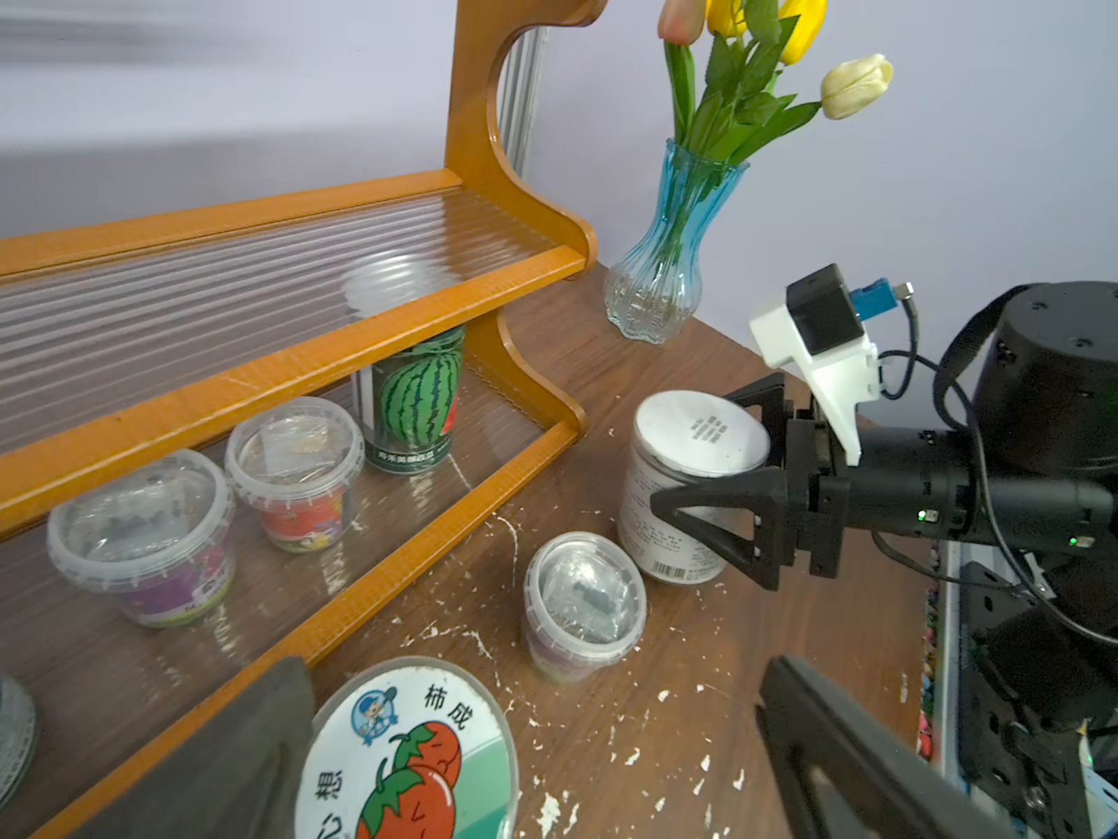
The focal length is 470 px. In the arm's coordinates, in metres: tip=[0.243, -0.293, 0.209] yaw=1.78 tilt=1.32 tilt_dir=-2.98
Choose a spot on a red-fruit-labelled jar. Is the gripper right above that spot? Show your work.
Red-fruit-labelled jar: pixel (414, 756)
Where the gripper would land: (469, 814)
Error right in the image ≈ -0.022 m
Error up in the image ≈ 0.015 m
Image right, in the arm's axes = (cos(yaw), sin(yaw)) = (cos(1.78), sin(1.78)) = (-0.208, 0.978)
Image up, in the arm's axes = (-sin(yaw), cos(yaw)) = (-0.978, -0.208)
Move = error right × image right + error up × image up = -0.022 × (-0.208, 0.978) + 0.015 × (-0.978, -0.208) = (-0.010, -0.025) m
Goal = tip + move = (0.243, -0.293) + (-0.010, -0.025) = (0.233, -0.318) m
Distance to move = √((-0.010)² + (-0.025)²) = 0.027 m
Lined up (within 0.02 m)? 0.027 ≥ 0.02, so no
